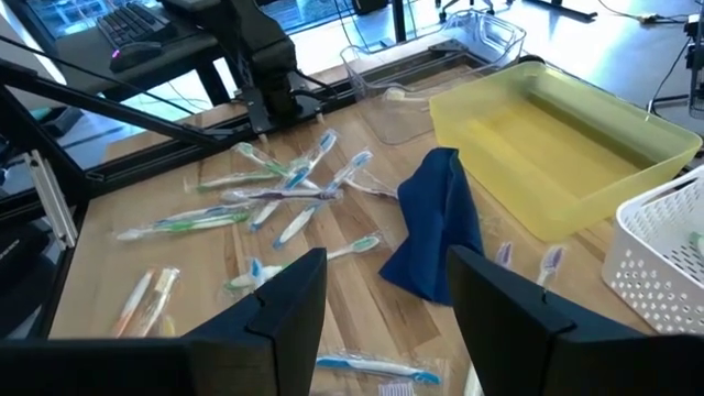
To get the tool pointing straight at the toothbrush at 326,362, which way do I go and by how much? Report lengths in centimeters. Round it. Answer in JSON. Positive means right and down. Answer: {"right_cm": -4, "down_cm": 20}
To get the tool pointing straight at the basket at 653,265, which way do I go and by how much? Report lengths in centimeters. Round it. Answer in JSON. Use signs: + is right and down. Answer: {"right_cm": 21, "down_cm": 9}
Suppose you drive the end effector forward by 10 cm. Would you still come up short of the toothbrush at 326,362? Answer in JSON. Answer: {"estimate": true}
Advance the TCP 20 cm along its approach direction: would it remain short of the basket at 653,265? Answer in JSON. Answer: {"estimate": false}
